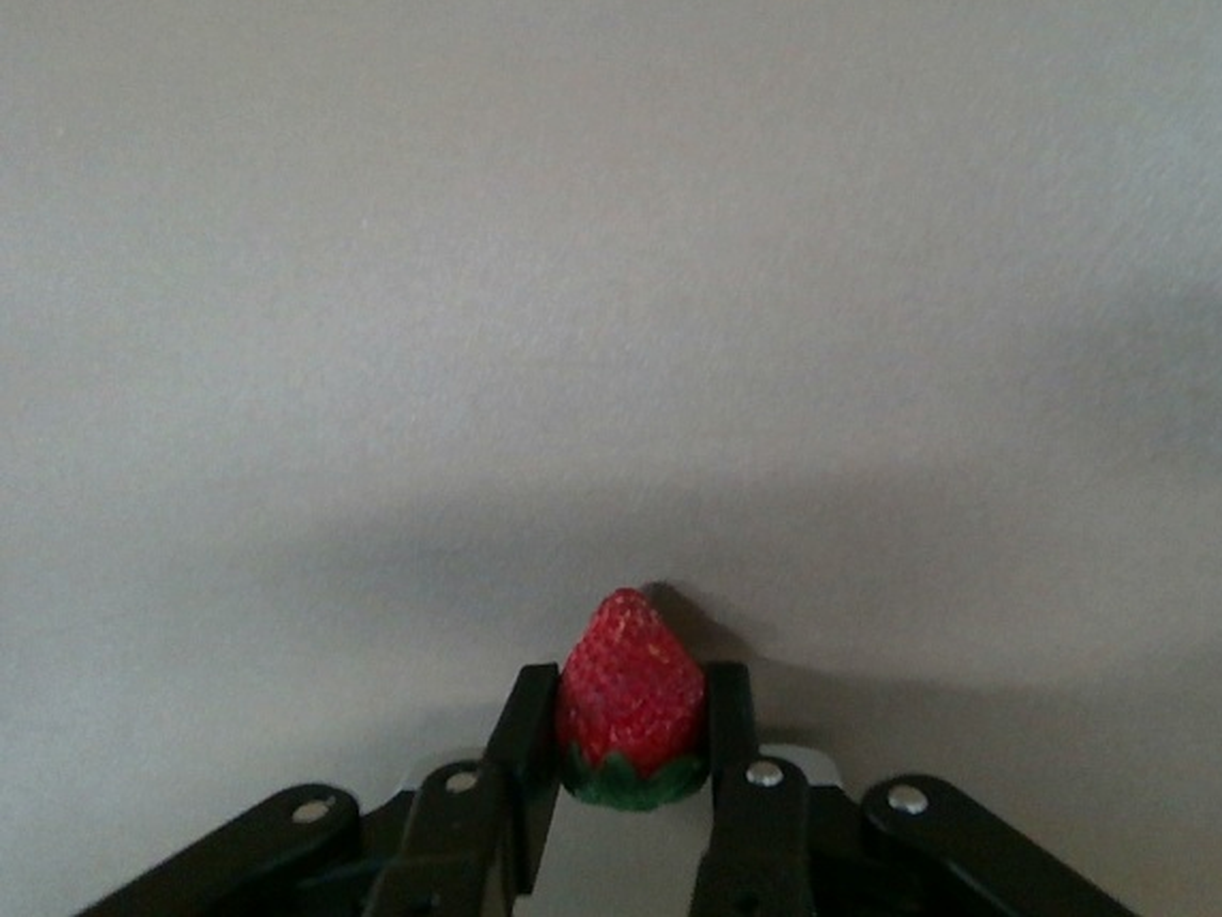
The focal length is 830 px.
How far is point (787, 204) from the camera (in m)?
0.15
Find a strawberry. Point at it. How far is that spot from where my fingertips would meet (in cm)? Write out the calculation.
Where the fingertips would meet: at (634, 708), depth ≈ 16.4 cm
Strawberry: at (629, 702), depth ≈ 14.3 cm
Ahead = object depth - fingertip depth = 14.3 - 16.4 = -2.1 cm
Right of the fingertips ≈ 0.0 cm
Down from the fingertips ≈ -0.9 cm
Straight-line distance = √(ahead² + right² + down²) = √((-2.1)² + 0.0² + (-0.9)²) = 2.3 cm
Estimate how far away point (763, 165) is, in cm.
15.6
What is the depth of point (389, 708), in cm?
18.7
